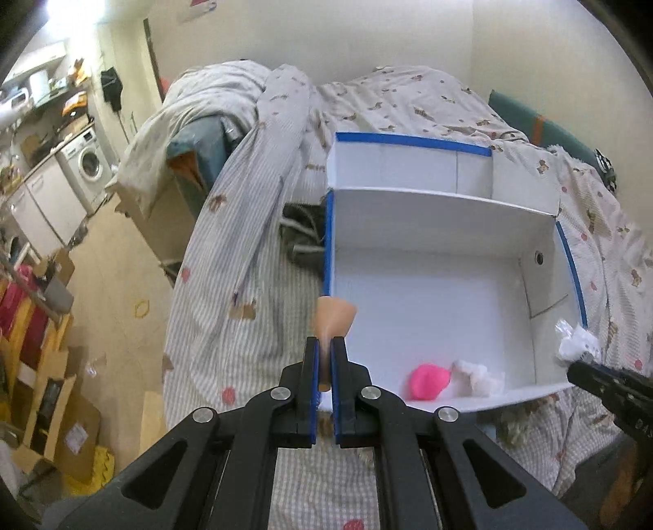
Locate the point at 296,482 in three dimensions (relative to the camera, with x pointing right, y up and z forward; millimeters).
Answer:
(-30, -225, 207)

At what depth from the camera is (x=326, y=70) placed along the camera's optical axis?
3.891 feet

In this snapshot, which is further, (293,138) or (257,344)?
(293,138)

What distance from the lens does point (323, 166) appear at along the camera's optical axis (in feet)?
2.036

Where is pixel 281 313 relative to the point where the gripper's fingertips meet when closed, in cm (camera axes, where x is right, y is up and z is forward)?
(-6.2, -1.8, 23.2)

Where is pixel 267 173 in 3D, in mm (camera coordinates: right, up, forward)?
(-119, 220, 494)

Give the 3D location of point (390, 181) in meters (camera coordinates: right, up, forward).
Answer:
(0.131, 0.189, 0.458)

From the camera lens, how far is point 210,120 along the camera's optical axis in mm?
454

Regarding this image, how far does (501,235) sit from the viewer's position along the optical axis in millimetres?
300

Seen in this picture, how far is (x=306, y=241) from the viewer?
41.5cm

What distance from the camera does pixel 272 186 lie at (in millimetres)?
487

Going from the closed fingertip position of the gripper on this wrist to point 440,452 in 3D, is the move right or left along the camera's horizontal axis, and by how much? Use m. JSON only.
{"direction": "right", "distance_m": 0.033}

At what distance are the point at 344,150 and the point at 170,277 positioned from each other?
890 mm

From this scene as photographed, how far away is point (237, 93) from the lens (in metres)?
0.644

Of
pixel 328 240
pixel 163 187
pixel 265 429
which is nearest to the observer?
pixel 265 429

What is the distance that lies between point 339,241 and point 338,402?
303mm

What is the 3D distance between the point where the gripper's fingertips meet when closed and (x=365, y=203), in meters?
0.203

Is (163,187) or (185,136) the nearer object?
(185,136)

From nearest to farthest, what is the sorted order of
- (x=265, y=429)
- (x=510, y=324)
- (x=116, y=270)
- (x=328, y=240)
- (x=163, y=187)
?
(x=265, y=429) < (x=328, y=240) < (x=510, y=324) < (x=163, y=187) < (x=116, y=270)

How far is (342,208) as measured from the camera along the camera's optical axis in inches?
11.69

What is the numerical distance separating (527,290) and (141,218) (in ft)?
3.518

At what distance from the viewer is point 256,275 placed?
39.6cm

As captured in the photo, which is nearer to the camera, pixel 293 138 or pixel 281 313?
pixel 281 313

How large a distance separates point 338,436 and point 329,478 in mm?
220

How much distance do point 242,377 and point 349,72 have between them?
1.727 metres

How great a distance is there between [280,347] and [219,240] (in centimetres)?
20.6

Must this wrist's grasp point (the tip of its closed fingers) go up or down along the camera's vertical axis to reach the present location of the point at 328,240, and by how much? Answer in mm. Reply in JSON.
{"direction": "up", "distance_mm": 72}
